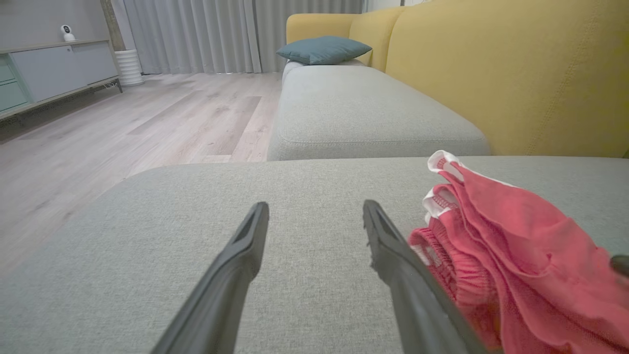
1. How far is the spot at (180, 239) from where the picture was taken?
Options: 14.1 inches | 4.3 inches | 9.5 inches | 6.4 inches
9.5 inches
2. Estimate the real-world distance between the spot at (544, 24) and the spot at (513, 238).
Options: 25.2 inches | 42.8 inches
25.2 inches
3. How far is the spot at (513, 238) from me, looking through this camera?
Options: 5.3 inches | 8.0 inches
5.3 inches
